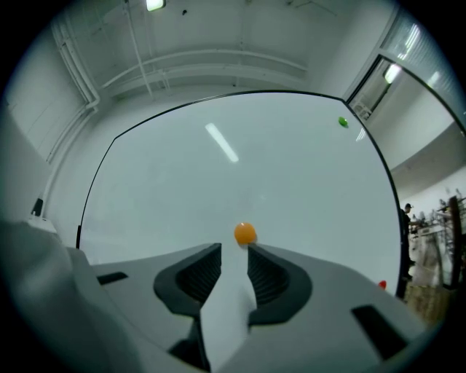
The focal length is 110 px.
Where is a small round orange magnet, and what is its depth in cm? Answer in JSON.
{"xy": [244, 234], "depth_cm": 14.8}
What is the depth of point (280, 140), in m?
0.20
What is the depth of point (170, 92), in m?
1.36
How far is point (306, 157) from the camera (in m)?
0.18
